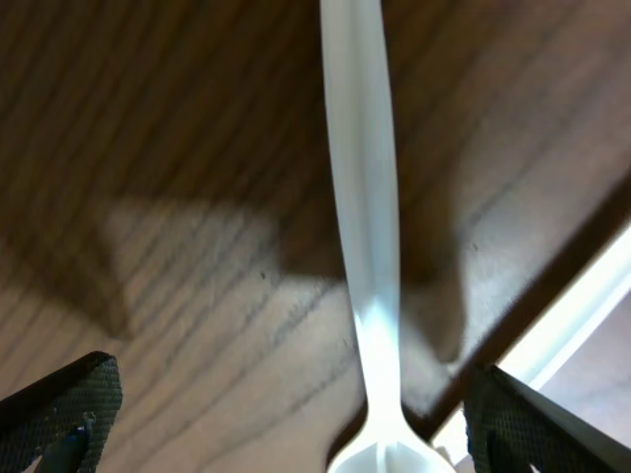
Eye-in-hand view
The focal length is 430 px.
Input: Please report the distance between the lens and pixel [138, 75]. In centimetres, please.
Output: I'd estimate 7.7 centimetres.
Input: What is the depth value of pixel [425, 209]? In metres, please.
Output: Roughly 0.088 metres from the viewpoint.
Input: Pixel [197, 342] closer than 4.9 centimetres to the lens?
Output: no
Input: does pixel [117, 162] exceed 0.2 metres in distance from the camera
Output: no
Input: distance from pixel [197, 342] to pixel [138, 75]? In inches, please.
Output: About 2.4 inches, straight-line.
